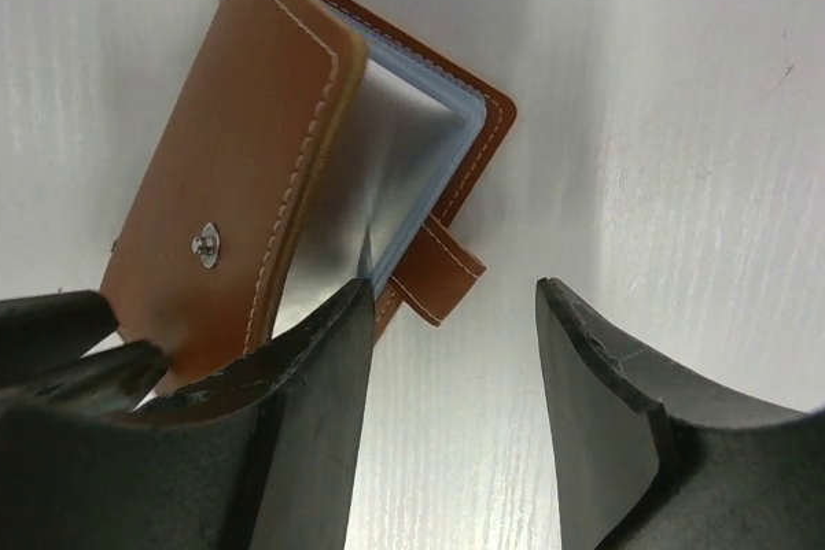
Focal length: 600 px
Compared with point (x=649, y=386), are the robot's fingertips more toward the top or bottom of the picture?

Top

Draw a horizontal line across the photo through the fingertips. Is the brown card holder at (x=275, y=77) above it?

Yes

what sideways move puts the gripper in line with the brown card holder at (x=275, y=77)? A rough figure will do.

Left 3 centimeters

